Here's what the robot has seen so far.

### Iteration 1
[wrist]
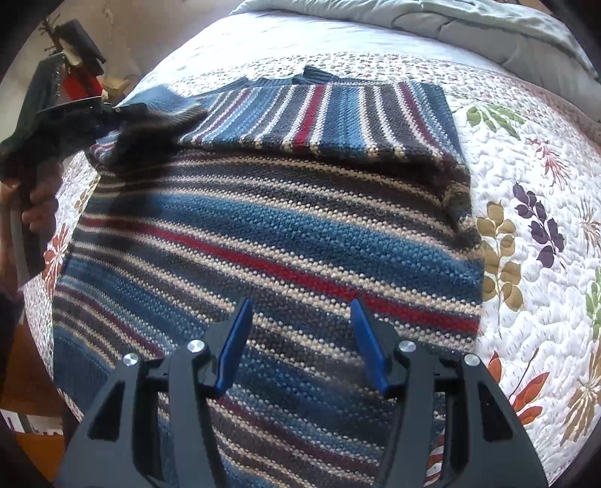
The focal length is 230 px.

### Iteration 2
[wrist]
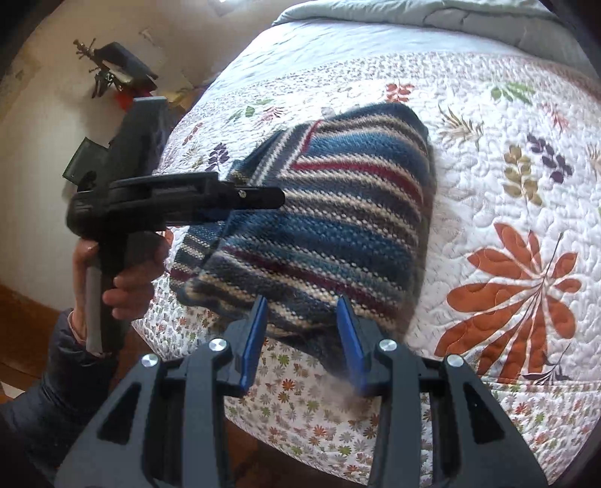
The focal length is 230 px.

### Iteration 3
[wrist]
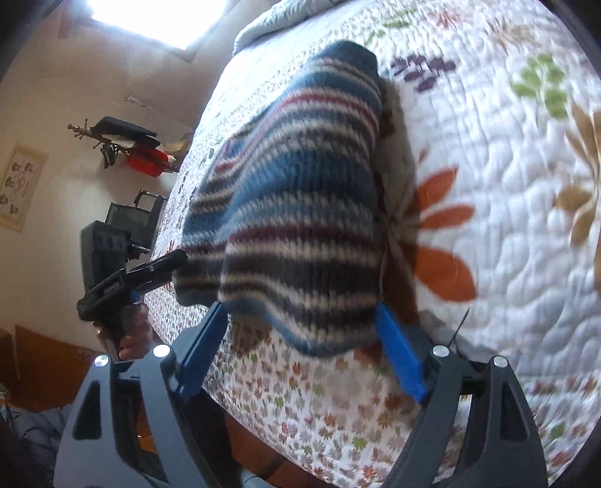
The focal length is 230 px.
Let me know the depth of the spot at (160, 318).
52.4 cm
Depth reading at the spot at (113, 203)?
194.0 cm
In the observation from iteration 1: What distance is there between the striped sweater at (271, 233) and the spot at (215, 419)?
15.2 cm
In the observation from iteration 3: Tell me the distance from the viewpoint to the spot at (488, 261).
9.8 cm
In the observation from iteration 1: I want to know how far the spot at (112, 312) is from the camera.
17.7 cm
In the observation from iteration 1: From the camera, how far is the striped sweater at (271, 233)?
17.2 cm
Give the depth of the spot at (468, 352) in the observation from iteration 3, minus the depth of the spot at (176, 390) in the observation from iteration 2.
3.3 cm
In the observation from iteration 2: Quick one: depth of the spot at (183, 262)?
29.0 cm
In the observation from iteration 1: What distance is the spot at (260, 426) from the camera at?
11.8 cm
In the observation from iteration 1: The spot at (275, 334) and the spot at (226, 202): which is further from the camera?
the spot at (226, 202)
